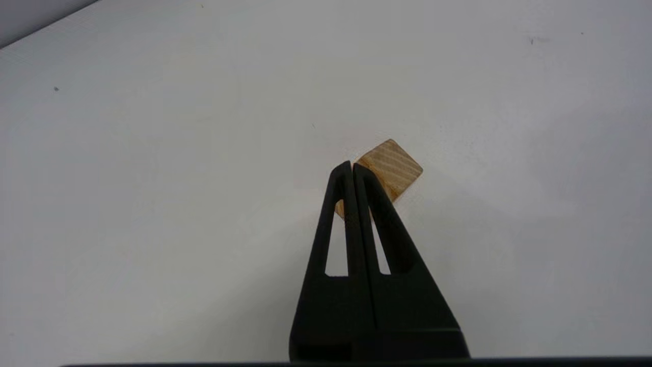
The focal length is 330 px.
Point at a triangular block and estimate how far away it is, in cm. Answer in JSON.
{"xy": [391, 167], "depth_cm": 17.4}
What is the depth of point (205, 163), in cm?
18.0
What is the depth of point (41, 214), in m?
0.179
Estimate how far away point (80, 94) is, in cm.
19.1
